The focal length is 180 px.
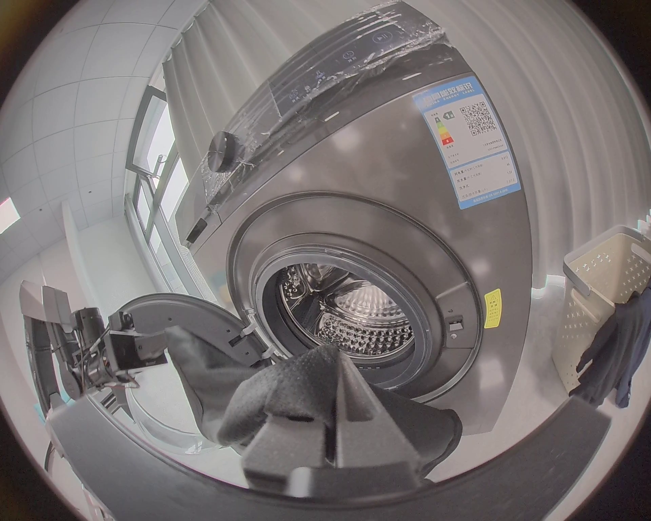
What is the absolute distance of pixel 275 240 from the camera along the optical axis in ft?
0.81

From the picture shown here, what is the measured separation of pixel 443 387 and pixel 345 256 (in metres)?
0.28

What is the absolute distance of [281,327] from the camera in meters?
0.38

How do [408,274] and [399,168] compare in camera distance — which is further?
[408,274]

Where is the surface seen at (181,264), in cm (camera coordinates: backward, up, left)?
(-206.6, -6.8, 205.7)

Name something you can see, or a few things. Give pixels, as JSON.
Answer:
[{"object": "dark garment", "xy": [614, 345]}]

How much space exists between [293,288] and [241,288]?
280 mm

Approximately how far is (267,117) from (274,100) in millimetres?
21

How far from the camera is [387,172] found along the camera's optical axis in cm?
14.3

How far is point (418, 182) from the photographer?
0.446ft

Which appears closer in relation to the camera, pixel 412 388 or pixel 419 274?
pixel 419 274

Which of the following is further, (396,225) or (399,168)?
(396,225)

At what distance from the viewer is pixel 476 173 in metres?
0.11

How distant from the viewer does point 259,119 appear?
6.41 inches

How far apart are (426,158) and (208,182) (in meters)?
0.30

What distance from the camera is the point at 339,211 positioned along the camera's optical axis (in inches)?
7.26

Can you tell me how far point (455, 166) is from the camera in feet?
0.38

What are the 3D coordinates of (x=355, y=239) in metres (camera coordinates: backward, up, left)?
(-0.196, 0.023, -0.033)
